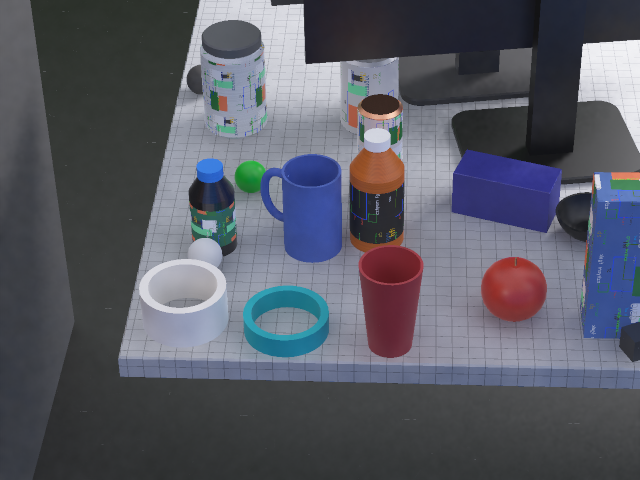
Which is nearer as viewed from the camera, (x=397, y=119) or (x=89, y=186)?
(x=397, y=119)

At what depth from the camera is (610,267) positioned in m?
1.74

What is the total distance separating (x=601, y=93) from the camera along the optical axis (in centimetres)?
220.0

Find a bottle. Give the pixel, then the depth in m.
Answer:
(376, 193), 1.878 m

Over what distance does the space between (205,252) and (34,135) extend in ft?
2.36

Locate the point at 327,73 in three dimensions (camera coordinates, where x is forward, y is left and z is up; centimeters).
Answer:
(225.1, -1.0, 22.6)

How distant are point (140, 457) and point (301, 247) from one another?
78.7cm

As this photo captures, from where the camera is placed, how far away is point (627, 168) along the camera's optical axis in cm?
204.3

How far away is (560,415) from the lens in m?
2.64

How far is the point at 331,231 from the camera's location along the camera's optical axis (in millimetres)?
1902

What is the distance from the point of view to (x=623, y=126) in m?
2.12

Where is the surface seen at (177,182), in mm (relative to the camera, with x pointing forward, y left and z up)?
(2053, 176, 71)

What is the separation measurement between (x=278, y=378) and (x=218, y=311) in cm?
9.7

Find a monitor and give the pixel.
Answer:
[491,30]

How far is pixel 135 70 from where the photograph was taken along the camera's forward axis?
3.50m

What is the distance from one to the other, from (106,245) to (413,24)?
3.895 ft

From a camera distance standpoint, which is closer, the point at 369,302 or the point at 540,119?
the point at 369,302

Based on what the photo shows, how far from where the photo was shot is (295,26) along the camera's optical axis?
2.35 metres

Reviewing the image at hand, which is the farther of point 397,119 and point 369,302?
point 397,119
